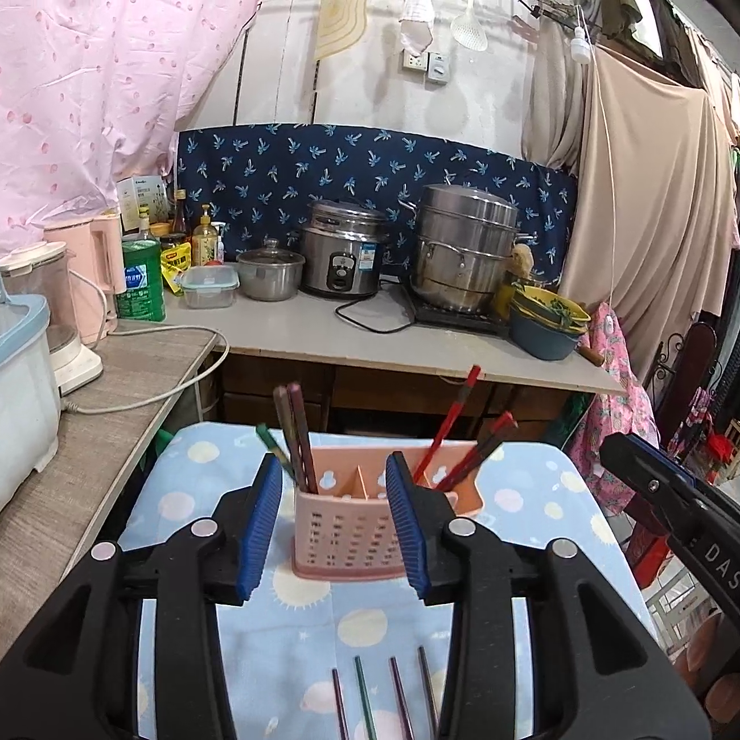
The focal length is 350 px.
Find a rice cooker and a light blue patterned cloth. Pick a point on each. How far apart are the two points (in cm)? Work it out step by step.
Rice cooker: at (345, 237), depth: about 87.5 cm
Light blue patterned cloth: at (282, 646), depth: about 25.5 cm
Offset across the image: about 61.5 cm
Depth offset = 87.5 - 25.5 = 62.0 cm
Distance = sqrt(offset across the image^2 + depth offset^2) = sqrt(61.5^2 + 62.0^2) = 87.3 cm
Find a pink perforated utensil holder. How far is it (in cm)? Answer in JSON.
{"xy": [345, 538], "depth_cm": 28.9}
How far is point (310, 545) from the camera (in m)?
0.298
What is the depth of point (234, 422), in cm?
92.0
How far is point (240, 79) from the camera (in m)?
0.919
